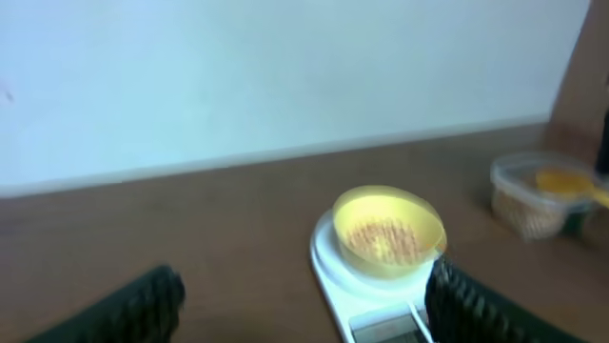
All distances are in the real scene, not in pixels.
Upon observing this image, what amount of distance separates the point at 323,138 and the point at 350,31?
0.722ft

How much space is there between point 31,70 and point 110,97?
10.3 centimetres

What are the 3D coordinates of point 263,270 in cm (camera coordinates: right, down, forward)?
(-5.4, 12.1, 38.2)

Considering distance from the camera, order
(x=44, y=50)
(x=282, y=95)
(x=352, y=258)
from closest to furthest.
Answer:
(x=352, y=258), (x=44, y=50), (x=282, y=95)

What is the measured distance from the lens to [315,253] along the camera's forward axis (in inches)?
14.67

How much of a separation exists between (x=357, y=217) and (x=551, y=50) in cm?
80.9

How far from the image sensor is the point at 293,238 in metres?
0.44

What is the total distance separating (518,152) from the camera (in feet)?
2.38

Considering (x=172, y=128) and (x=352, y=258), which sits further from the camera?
(x=172, y=128)

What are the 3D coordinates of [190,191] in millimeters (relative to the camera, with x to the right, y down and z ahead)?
(-200, 34, 532)

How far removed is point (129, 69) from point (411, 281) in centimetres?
51.6

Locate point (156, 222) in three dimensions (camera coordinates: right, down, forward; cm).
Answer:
(-22.2, 7.4, 45.6)

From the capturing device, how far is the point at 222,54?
53.6 centimetres

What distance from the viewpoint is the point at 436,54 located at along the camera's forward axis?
685 millimetres

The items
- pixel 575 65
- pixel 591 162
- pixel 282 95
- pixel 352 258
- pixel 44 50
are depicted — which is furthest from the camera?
pixel 575 65

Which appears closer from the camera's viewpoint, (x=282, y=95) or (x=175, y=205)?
(x=175, y=205)

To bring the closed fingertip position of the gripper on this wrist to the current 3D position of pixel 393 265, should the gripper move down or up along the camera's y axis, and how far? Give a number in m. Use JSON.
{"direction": "down", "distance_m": 0.053}

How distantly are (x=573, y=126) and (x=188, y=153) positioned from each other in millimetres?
1024

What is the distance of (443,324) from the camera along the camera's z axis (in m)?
0.09

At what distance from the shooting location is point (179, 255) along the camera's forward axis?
39.9cm

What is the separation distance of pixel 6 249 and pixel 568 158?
105.1 centimetres

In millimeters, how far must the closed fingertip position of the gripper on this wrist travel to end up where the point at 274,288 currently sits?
284

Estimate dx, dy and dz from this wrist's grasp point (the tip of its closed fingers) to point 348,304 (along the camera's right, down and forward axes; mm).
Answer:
(44, 101, 221)

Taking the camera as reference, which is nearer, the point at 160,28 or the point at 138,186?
the point at 160,28

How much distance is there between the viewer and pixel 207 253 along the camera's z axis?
40.4 cm

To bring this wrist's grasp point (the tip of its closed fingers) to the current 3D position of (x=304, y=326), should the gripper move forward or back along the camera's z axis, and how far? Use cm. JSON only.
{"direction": "forward", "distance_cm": 22.2}

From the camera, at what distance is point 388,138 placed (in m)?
0.74
